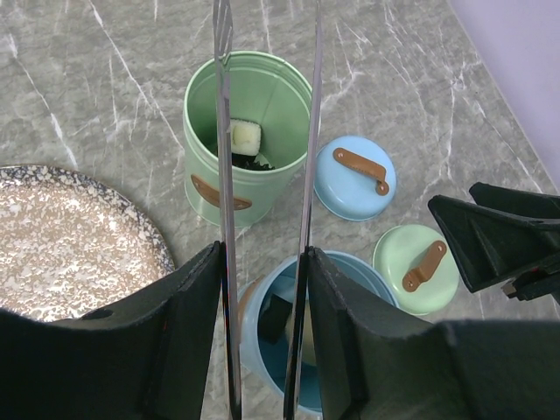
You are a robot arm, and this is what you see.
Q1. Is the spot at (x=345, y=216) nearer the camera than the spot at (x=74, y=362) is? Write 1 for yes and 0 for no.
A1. 0

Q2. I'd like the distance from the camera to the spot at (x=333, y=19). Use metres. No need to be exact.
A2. 0.52 meters

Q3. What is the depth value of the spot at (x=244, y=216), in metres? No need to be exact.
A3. 0.34 meters

